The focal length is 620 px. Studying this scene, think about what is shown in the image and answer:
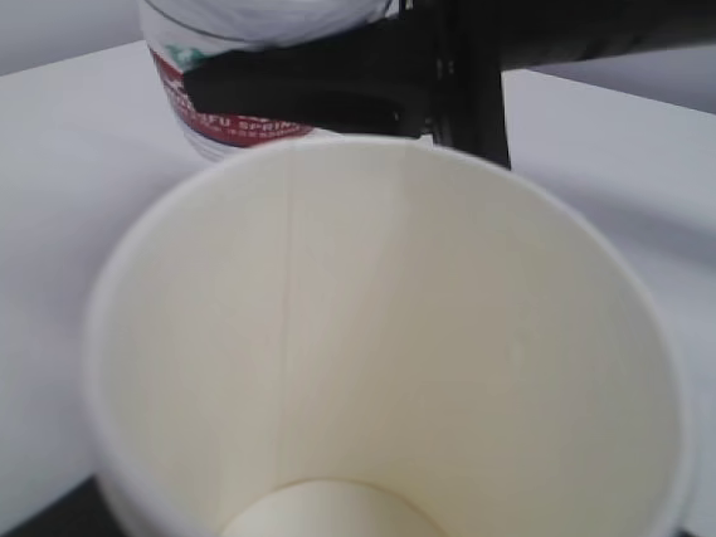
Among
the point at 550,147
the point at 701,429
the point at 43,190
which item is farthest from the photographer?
the point at 550,147

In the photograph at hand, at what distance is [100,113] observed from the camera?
1.214ft

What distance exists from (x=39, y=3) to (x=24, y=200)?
0.715 feet

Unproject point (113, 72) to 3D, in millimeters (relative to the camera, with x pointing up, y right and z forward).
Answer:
(138, -172, 432)

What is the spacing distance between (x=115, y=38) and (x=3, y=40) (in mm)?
99

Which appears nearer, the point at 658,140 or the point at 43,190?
the point at 43,190

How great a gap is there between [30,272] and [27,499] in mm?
105

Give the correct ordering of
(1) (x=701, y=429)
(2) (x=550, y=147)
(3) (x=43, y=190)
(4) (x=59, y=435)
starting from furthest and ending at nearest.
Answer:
(2) (x=550, y=147), (3) (x=43, y=190), (1) (x=701, y=429), (4) (x=59, y=435)

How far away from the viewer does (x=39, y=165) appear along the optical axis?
30.9 centimetres

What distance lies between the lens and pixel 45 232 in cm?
26.3

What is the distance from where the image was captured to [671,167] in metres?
0.409

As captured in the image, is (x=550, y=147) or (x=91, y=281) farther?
(x=550, y=147)

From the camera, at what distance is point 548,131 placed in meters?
0.440

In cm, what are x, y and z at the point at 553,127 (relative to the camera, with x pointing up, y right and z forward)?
(10.2, 14.1, 44.9)

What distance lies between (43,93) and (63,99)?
0.016 m

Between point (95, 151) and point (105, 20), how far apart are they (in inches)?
7.98

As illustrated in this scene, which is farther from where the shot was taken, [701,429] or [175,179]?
[175,179]

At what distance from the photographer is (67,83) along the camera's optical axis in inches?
15.89

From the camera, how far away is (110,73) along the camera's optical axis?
429 mm

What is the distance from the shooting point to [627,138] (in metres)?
0.447

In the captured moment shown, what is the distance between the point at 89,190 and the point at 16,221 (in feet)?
0.127

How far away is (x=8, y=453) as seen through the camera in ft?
0.567

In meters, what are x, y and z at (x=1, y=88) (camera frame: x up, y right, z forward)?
(0.113, -0.223, 0.384)
